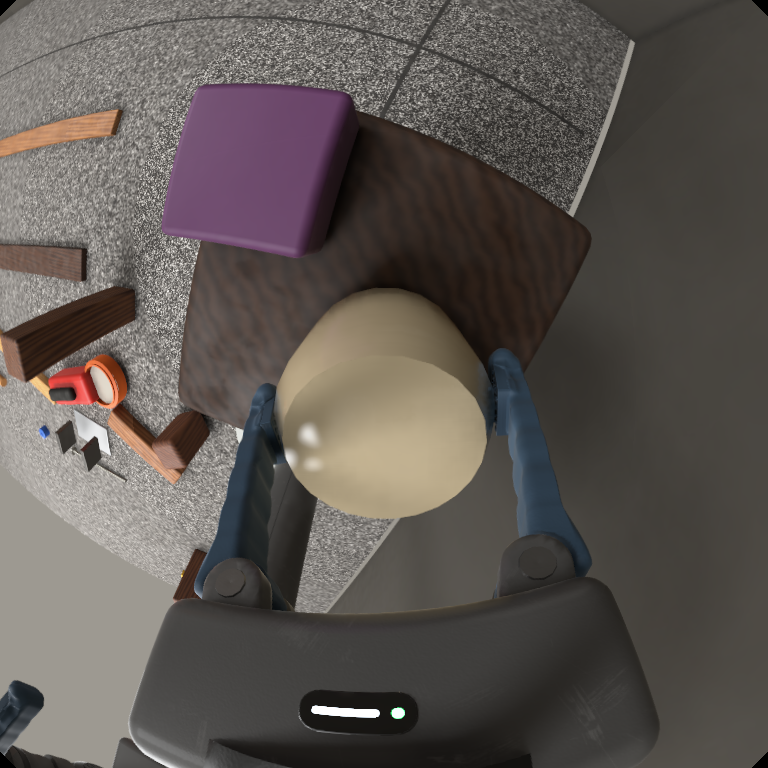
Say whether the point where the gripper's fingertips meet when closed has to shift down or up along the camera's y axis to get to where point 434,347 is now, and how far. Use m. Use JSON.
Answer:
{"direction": "up", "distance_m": 0.018}

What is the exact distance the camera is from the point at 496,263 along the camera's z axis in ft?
0.615

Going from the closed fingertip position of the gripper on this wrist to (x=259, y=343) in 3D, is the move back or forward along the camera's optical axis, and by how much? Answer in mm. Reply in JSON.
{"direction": "forward", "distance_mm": 36}

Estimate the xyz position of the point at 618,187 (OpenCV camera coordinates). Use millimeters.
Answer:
(603, -505, 558)

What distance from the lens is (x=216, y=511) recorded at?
1.324m

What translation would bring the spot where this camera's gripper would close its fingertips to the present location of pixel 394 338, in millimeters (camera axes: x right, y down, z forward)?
(3, -22, -55)

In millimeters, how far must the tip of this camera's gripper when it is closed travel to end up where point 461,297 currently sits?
81

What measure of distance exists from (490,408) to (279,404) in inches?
3.74

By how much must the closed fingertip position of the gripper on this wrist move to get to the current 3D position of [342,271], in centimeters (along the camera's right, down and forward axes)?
(-2.7, -7.5, 1.5)

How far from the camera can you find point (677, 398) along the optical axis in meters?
0.342

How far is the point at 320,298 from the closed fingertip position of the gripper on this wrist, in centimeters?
7.6

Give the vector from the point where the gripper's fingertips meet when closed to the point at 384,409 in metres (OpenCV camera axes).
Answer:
(0.000, 0.006, -0.050)

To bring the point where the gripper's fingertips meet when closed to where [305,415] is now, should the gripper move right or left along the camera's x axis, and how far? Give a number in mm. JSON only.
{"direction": "left", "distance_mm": 33}

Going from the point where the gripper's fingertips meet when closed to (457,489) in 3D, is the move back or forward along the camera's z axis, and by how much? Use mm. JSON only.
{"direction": "back", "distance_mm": 30}

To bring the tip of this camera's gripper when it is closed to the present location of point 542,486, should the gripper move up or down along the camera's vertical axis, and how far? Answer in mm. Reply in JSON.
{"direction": "down", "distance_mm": 26}

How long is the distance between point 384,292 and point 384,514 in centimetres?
12.1

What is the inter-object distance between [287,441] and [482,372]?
0.091 metres

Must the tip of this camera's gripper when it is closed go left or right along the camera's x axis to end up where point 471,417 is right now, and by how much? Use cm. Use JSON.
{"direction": "right", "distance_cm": 3.5}

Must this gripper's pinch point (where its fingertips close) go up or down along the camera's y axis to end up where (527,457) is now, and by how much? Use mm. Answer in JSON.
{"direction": "down", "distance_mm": 20}

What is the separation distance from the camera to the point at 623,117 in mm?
524
